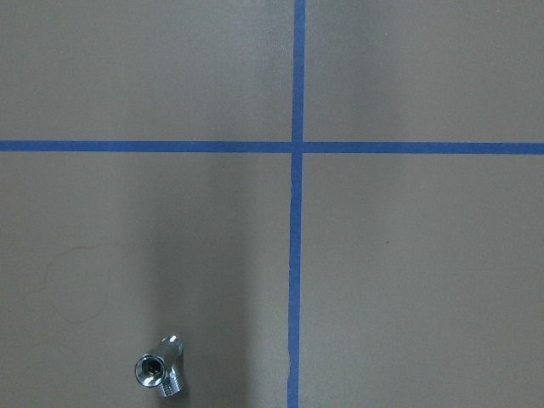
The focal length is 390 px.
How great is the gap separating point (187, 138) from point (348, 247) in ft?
0.579

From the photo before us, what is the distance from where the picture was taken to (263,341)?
1.153 ft

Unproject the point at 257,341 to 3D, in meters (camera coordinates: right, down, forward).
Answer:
(-0.014, 0.125, 0.352)

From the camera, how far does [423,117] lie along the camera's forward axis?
34.8 centimetres

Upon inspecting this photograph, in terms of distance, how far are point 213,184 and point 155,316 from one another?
132 millimetres

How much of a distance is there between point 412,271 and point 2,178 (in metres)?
0.386

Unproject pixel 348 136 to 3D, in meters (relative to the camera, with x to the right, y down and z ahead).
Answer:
(0.068, -0.059, 0.351)

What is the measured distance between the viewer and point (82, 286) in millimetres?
360

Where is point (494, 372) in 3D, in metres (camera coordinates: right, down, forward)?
(0.195, 0.150, 0.343)

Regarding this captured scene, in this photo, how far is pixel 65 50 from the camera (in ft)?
1.193

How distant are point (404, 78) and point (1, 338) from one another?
1.442ft

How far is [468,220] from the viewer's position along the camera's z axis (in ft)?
1.134

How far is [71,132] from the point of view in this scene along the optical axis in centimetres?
36.2

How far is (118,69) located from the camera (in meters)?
0.361

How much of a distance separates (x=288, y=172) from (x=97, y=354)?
0.241m

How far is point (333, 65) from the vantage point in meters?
0.352

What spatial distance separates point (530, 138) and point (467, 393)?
23.1 centimetres

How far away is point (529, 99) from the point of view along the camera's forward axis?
345 millimetres
